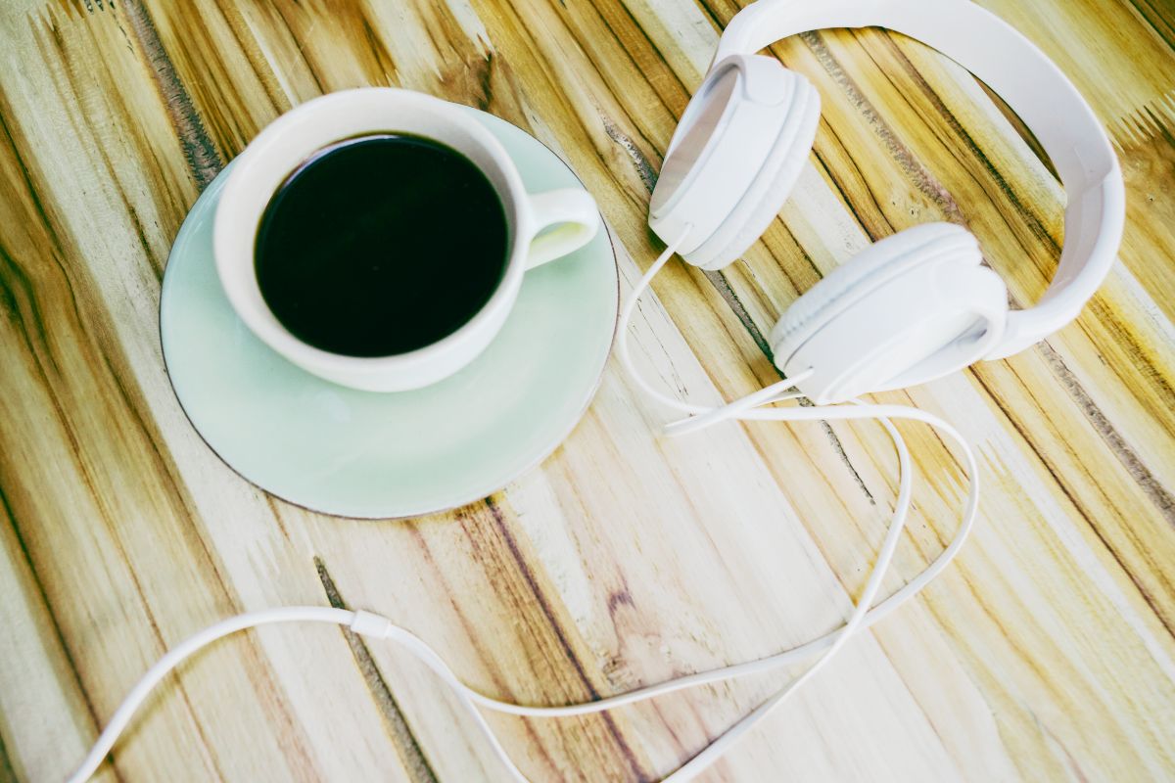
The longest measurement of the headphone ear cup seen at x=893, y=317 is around 3.0 in.
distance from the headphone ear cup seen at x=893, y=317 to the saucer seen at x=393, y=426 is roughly 6.3 in
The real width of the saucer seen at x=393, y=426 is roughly 5.4 in.
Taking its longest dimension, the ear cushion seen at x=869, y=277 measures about 2.8 in.
